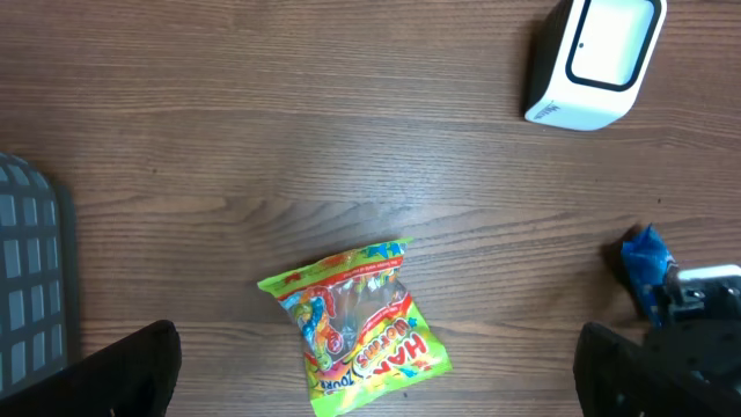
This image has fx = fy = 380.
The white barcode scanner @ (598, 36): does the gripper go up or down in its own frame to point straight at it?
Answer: Go up.
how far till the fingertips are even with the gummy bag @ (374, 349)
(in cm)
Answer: The gummy bag @ (374, 349): 18.4 cm.
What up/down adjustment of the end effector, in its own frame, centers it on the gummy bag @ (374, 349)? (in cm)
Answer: It's 19.6 cm down in the gripper's frame.
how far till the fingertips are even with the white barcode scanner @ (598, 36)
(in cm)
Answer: The white barcode scanner @ (598, 36): 30.4 cm.
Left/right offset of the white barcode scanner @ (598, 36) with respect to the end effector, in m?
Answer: From here, 0.205 m right.
